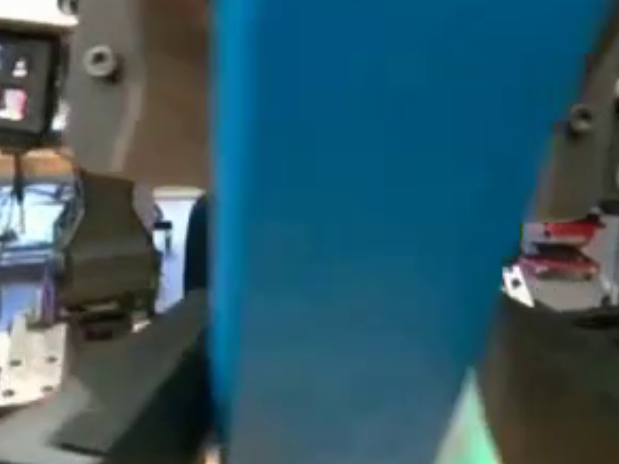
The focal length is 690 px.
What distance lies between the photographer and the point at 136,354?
0.079 m

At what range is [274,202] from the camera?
7.0 cm

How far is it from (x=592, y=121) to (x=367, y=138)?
0.082m

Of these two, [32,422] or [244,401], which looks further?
[244,401]

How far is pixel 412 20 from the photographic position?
0.199ft

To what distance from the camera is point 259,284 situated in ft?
0.248

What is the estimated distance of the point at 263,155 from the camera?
0.217ft

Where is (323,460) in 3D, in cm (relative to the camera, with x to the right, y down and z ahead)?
(0.2, 3.2, 9.7)

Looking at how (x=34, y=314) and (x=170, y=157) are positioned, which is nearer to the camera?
(x=170, y=157)

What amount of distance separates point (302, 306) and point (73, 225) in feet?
1.578

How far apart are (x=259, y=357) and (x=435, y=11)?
0.145 feet

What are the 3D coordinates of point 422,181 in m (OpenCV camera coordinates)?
(0.012, -0.005, 0.071)

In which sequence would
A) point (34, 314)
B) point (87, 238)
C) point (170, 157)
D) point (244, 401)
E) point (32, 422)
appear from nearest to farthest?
point (32, 422)
point (244, 401)
point (170, 157)
point (87, 238)
point (34, 314)

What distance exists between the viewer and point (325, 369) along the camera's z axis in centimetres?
8.6

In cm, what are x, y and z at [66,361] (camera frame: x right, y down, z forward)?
(-21.6, 11.4, 60.5)

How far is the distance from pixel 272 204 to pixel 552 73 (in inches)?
1.19

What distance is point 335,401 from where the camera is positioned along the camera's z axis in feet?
0.295

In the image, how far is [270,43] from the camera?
2.35 inches

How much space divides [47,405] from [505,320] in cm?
6.0

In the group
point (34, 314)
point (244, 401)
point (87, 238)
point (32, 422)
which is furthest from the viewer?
point (34, 314)

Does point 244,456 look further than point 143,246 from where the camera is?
No

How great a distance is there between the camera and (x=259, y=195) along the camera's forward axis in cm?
6.9
